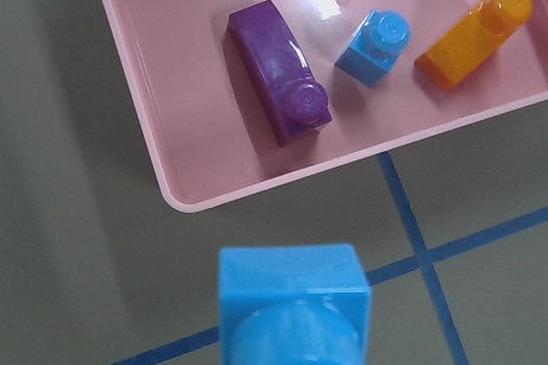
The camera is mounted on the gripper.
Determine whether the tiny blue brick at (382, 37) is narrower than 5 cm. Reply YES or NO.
YES.
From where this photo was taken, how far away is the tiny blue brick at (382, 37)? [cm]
34.0 cm.
